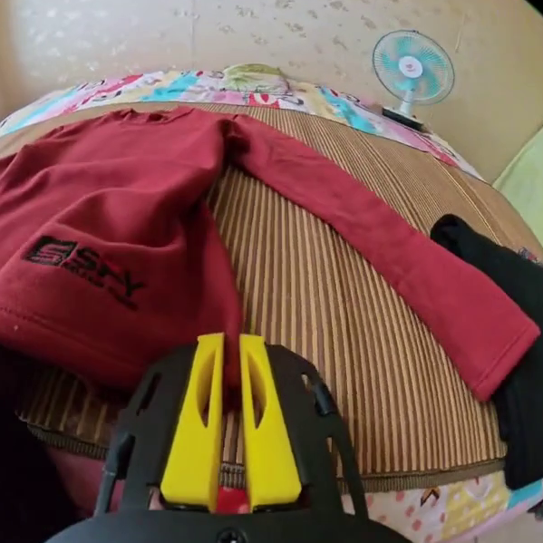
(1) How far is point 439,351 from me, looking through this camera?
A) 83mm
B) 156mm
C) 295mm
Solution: C)
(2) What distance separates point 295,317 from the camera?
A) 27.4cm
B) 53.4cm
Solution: A)
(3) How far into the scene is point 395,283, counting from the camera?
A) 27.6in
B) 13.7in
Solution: B)
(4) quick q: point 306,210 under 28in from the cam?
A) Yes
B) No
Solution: A)
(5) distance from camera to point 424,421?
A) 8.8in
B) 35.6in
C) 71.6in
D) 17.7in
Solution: A)
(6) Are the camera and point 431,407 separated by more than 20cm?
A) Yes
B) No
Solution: A)
